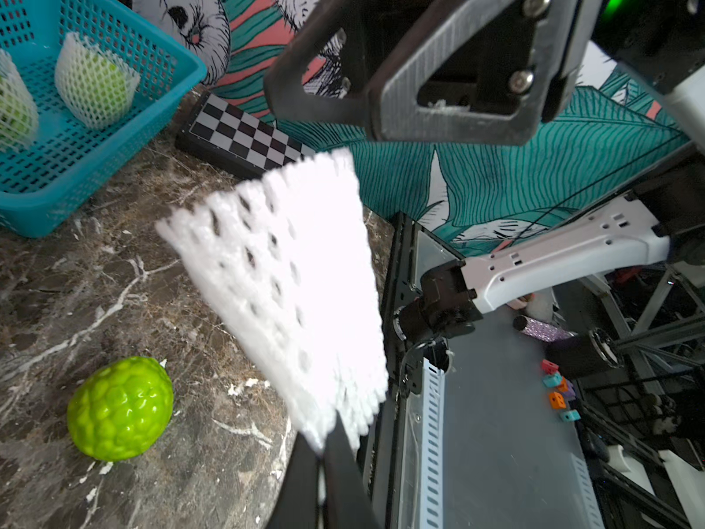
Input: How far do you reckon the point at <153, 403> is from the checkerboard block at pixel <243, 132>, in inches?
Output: Approximately 17.4 inches.
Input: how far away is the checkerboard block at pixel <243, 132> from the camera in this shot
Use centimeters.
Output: Approximately 51.8 centimeters.
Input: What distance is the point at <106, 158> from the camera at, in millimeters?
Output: Approximately 267 millimeters.
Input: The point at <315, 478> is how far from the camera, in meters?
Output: Approximately 0.069 meters.
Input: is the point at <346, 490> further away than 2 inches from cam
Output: Yes.
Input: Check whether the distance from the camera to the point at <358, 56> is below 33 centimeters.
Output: Yes.
